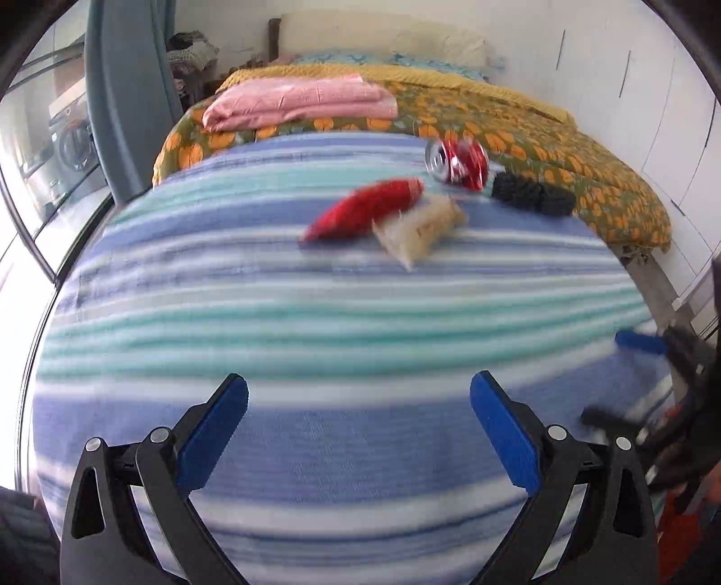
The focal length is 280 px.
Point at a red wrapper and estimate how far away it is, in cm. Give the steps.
Position in the image: (362, 209)
Edges: (352, 192), (373, 227)
Apparent size = sqrt((373 - 352)**2 + (227 - 192)**2) = 41 px
Actual size ~ 3.1 cm
Distance from the camera = focal length * actual size / apparent size = 280 * 3.1 / 41 = 21.2 cm
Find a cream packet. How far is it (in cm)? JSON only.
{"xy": [418, 229], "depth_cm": 19.7}
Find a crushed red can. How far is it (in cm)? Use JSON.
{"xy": [458, 162], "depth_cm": 25.0}
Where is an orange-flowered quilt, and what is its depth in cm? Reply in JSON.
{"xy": [563, 149], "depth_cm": 52.0}
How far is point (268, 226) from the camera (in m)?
0.221
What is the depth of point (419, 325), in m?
0.168
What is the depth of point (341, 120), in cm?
39.8
